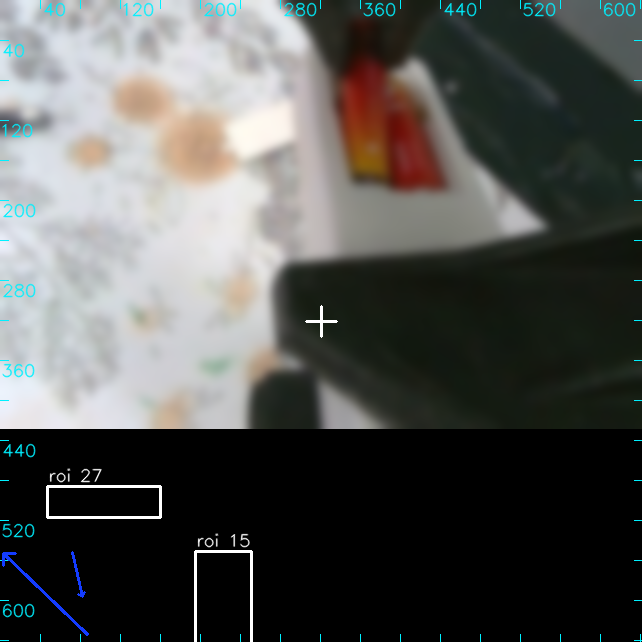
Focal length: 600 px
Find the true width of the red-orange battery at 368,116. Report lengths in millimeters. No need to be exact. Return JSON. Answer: {"value_mm": 10}
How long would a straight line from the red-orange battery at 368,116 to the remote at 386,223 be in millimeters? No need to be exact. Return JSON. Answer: {"value_mm": 30}
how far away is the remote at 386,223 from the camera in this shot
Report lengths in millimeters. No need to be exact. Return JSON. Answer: {"value_mm": 109}
